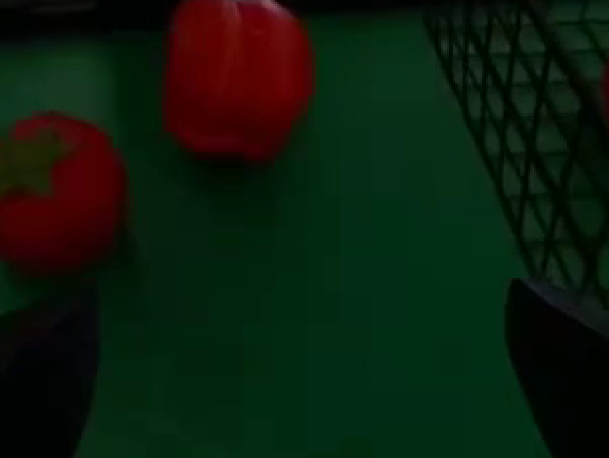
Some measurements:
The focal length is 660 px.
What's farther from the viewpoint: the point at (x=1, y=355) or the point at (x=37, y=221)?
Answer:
point at (x=37, y=221)
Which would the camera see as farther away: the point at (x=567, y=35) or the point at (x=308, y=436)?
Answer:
point at (x=567, y=35)
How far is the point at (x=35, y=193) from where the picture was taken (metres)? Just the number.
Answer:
0.246
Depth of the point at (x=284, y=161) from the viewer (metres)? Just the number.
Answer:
0.349
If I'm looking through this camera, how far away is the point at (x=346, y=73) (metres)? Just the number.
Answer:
0.397
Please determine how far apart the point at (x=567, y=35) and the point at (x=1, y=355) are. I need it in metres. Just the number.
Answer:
0.436
